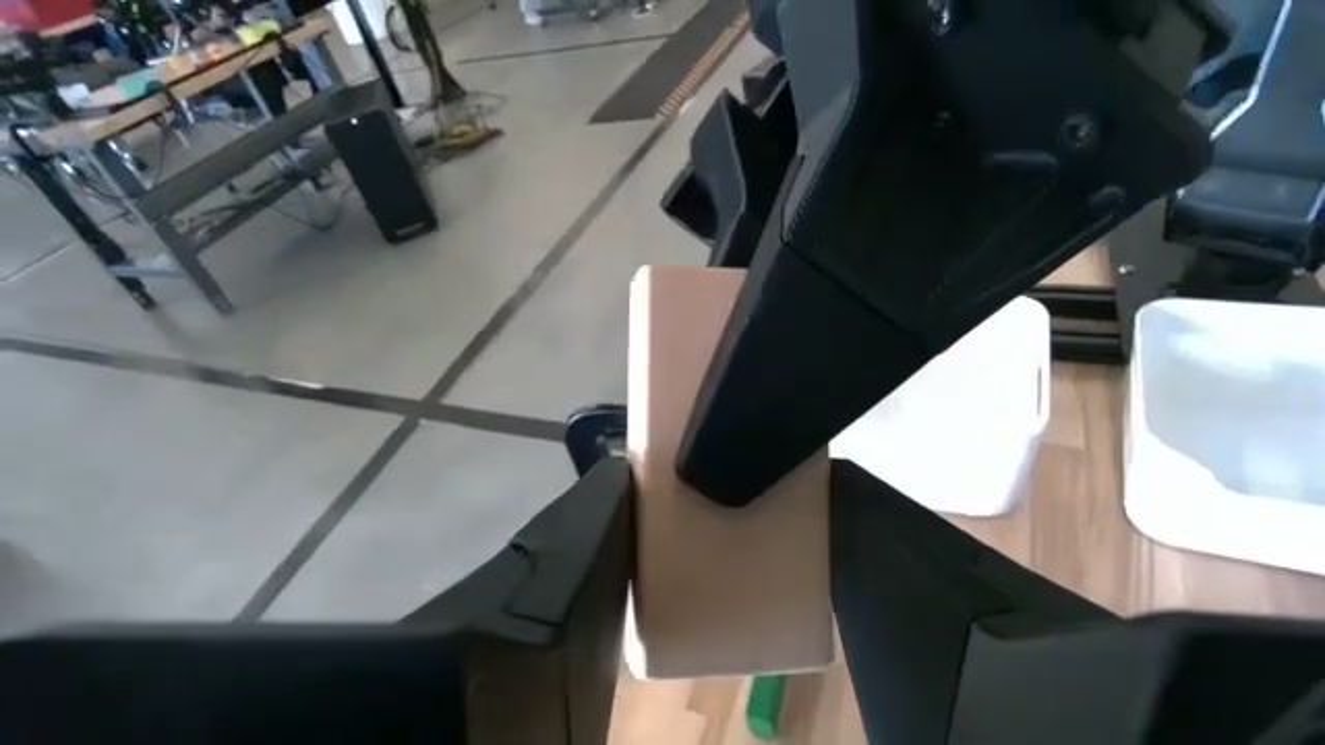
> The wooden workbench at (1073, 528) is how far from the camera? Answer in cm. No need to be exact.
Depth: 41 cm.
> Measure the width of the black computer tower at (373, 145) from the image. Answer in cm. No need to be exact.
Maybe 30 cm.
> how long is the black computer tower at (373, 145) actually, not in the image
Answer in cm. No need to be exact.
Roughly 58 cm.
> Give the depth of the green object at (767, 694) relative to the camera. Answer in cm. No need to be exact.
About 36 cm from the camera.
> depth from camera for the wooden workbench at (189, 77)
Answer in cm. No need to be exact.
300 cm, roughly.
